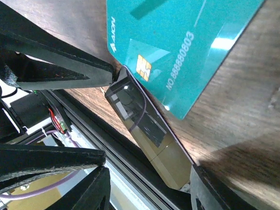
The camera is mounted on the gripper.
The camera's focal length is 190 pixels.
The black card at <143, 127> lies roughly 31 millimeters from the fingertips.
